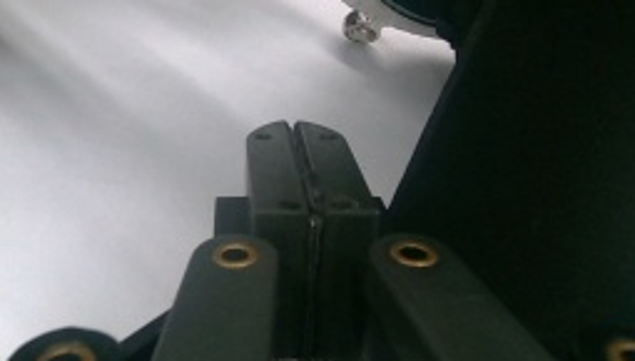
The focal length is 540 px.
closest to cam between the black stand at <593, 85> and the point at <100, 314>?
The black stand at <593, 85> is closest.

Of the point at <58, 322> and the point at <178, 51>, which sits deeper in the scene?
The point at <178, 51> sits farther back.

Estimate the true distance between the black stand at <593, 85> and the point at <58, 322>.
My estimate is 117 mm.

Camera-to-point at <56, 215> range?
Estimated at 137 mm.

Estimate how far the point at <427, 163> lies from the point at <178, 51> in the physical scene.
About 121 mm, straight-line.

